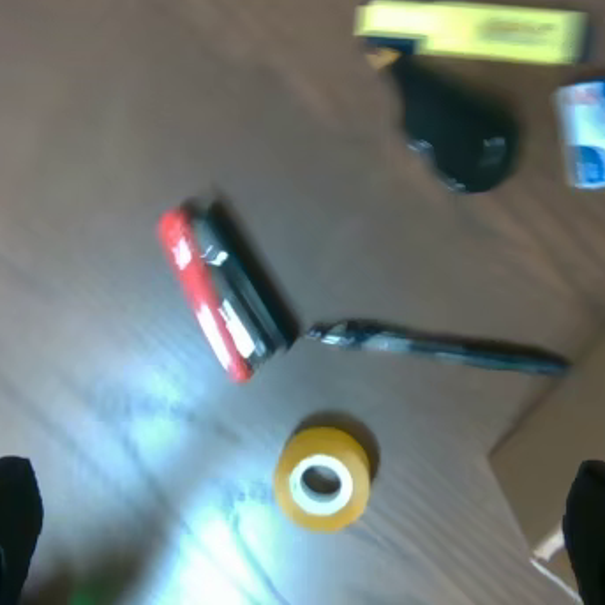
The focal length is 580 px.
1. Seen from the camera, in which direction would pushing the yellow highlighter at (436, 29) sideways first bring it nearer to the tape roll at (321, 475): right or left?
left
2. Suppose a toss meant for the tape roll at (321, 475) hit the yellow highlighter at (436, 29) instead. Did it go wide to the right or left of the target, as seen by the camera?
right
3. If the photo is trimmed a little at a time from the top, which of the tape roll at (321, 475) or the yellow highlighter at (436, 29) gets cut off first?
the yellow highlighter
